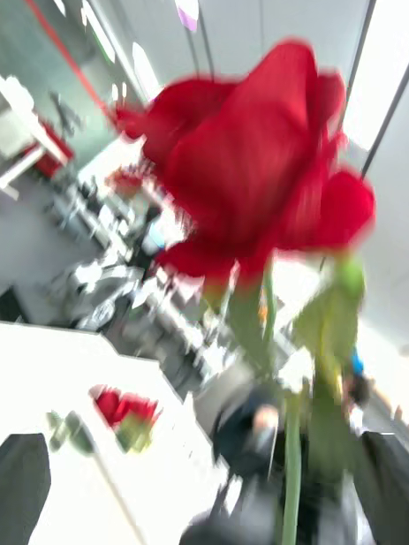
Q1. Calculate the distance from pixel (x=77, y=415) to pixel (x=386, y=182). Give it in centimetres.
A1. 301.0 centimetres

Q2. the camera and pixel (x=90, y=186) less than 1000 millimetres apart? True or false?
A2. false

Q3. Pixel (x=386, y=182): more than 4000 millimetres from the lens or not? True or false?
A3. false

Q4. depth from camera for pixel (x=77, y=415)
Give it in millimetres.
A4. 684 millimetres

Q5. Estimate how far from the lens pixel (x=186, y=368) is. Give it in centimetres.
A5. 396.0 centimetres

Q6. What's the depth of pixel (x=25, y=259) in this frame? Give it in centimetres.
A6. 315.1 centimetres

